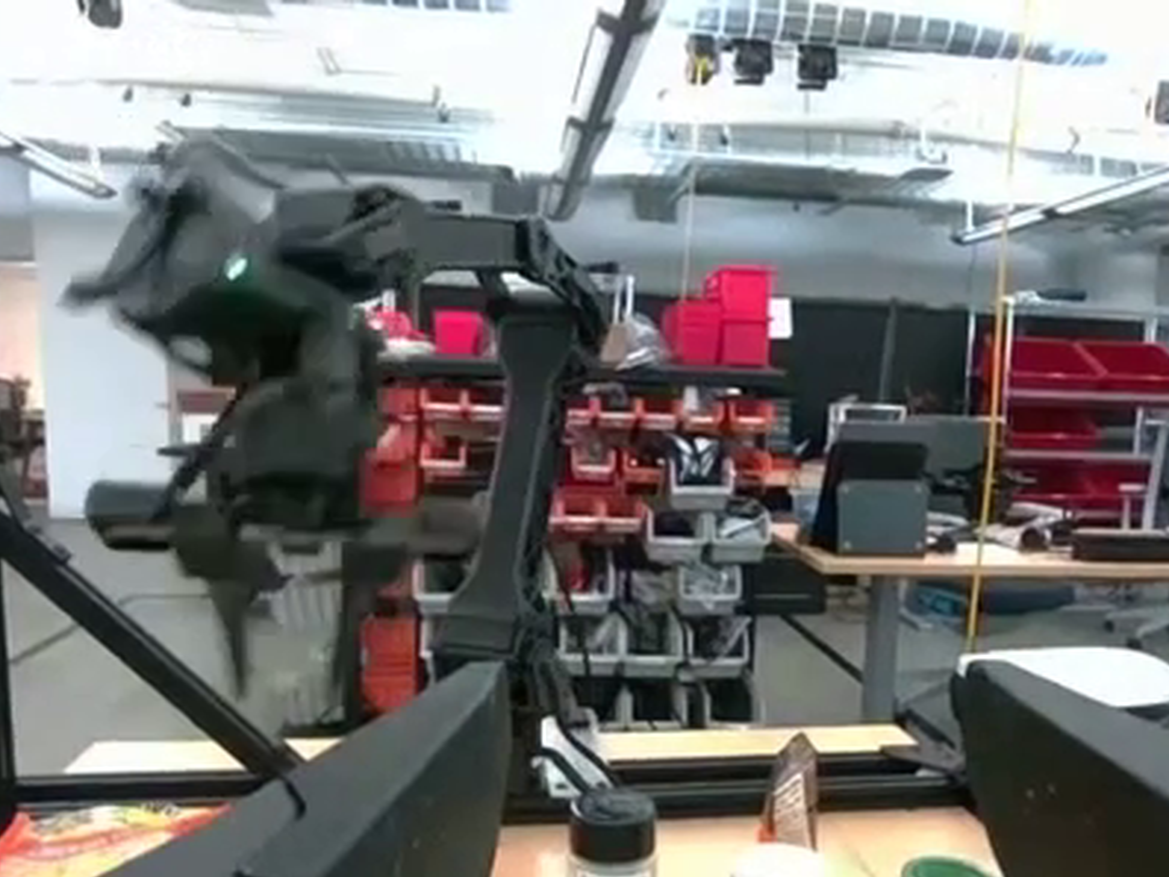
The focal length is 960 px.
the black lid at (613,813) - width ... 4 cm
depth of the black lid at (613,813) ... 48 cm
